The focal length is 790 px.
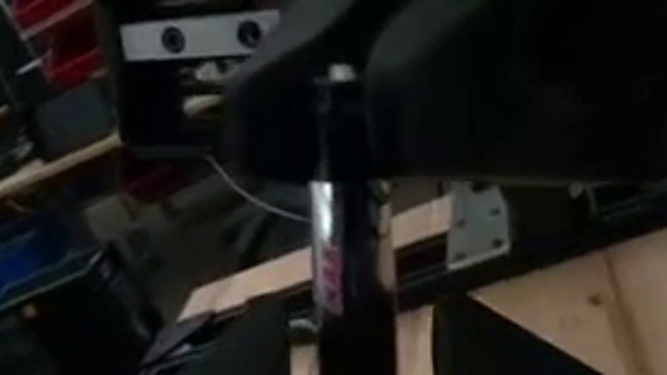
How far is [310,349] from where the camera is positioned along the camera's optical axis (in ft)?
2.081

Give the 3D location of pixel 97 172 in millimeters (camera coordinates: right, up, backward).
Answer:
(-1118, 69, -3638)

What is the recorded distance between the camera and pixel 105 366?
8.227ft

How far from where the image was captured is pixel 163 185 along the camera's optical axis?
11.538ft

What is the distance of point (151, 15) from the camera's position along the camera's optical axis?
0.184 metres

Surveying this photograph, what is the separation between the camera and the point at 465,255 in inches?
23.72

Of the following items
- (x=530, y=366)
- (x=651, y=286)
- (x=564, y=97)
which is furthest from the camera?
(x=651, y=286)

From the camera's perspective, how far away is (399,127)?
87mm

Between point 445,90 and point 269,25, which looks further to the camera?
point 269,25

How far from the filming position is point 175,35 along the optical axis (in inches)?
7.17

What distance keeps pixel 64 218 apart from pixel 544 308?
298.0cm

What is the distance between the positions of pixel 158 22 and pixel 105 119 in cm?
271.4

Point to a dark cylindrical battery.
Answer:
(351, 301)

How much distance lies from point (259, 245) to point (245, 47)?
2941 millimetres

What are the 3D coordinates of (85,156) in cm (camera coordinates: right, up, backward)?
(-87.4, 11.1, -270.5)

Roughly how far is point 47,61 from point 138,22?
3.736 meters

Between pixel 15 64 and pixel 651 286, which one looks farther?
pixel 15 64

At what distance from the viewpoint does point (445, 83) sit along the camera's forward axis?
92 mm
